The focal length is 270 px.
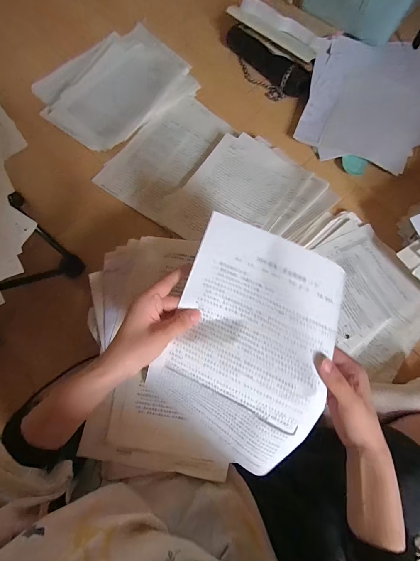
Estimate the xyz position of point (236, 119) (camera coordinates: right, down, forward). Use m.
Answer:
(0.067, -0.405, 0.690)

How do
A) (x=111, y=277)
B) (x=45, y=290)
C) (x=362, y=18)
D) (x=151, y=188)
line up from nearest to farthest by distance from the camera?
1. (x=111, y=277)
2. (x=45, y=290)
3. (x=151, y=188)
4. (x=362, y=18)

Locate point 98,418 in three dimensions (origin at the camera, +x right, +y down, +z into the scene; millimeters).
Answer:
(-147, 182, 360)

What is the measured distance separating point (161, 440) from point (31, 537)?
6.55 inches

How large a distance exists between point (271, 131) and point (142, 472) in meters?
0.733

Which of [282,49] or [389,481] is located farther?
[282,49]

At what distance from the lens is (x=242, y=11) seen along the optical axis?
0.656m

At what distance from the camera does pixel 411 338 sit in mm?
537

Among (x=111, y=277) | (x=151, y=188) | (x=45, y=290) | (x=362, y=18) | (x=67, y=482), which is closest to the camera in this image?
(x=67, y=482)

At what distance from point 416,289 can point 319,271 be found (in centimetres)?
39.2

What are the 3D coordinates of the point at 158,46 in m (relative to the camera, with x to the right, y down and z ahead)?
(-0.133, -0.603, 0.706)

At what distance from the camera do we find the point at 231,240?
0.954 ft

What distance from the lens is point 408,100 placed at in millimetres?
692

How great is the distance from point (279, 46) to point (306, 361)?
0.751 meters

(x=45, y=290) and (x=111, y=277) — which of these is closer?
(x=111, y=277)

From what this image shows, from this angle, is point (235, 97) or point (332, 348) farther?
point (235, 97)

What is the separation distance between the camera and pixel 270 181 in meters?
0.593

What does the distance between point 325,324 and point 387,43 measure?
0.868 meters

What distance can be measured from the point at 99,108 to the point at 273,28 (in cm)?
46.5

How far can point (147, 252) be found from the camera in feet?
1.364

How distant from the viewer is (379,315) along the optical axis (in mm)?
537

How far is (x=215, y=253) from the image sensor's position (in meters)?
0.295

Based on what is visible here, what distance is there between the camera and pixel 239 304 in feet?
1.006
